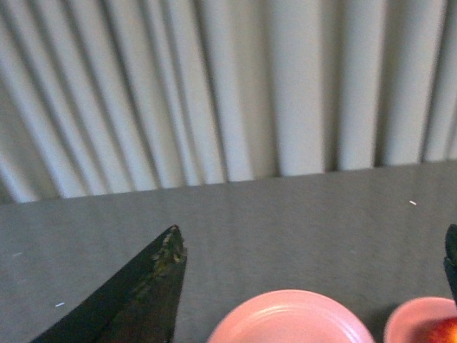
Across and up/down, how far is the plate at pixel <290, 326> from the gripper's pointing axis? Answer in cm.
0.9 cm right, then 33.0 cm down
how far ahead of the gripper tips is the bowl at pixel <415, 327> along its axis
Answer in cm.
16.7 cm
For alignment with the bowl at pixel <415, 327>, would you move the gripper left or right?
right
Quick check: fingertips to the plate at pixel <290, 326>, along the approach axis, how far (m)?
0.191 m
